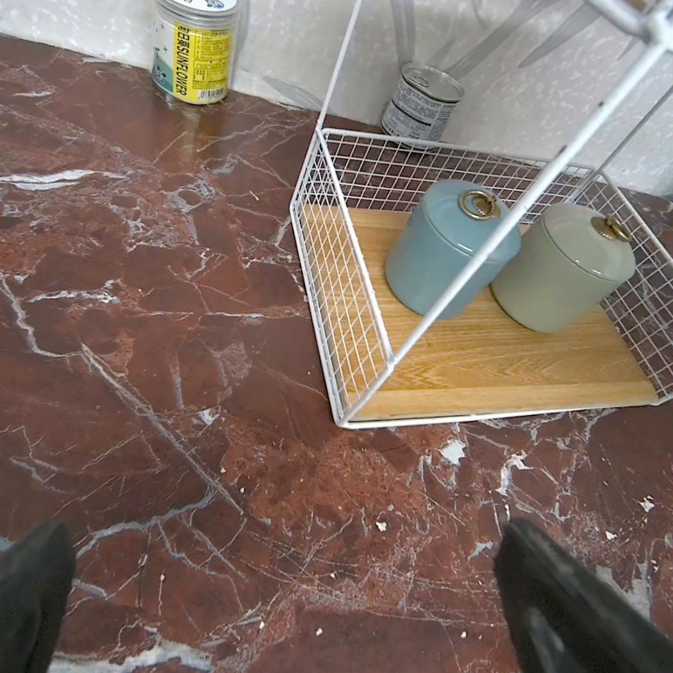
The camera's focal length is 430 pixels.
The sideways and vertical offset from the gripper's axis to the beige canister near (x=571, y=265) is 20.8 centimetres right and 3.3 centimetres down.
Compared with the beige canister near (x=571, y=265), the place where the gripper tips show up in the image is lower.
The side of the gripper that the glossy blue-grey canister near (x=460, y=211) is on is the right.
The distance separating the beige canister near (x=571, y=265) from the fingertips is 30.8 centimetres.
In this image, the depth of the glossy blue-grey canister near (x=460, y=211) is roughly 30.0 centimetres.
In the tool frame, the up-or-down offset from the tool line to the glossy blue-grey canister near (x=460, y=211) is 0.2 centimetres up.
